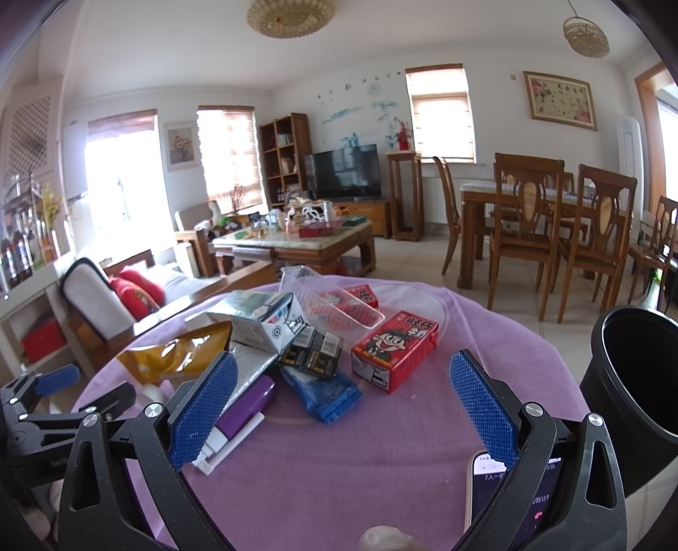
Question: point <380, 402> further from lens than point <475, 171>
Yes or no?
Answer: no

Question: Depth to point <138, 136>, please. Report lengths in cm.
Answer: 230 cm

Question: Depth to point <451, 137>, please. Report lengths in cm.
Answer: 290 cm

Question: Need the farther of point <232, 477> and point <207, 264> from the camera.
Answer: point <207, 264>

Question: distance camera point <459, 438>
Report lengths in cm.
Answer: 16 cm

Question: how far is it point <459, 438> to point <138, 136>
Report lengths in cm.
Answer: 406 cm

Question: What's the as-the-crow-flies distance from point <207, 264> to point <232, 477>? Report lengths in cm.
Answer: 300 cm

